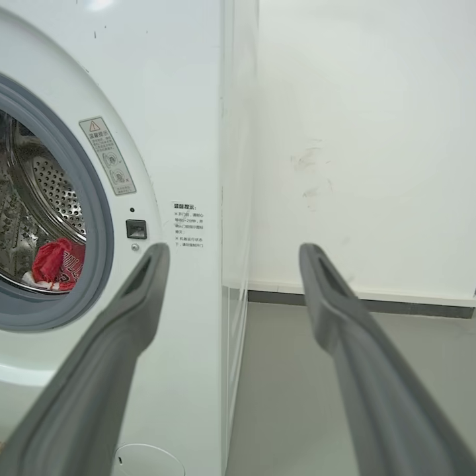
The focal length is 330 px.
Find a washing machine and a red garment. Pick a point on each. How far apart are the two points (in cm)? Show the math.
Washing machine: at (32, 126), depth ~ 33.1 cm
Red garment: at (59, 262), depth ~ 54.3 cm
Offset in the image plane ~ 17.7 cm
Depth offset = 54.3 - 33.1 = 21.2 cm
Total distance = sqrt(offset in the image plane**2 + depth offset**2) = sqrt(17.7**2 + 21.2**2) = 27.6 cm
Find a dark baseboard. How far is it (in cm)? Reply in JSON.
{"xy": [258, 296], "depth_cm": 109.2}
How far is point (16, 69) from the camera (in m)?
0.315
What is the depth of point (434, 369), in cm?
80.7
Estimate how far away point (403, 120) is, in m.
0.832
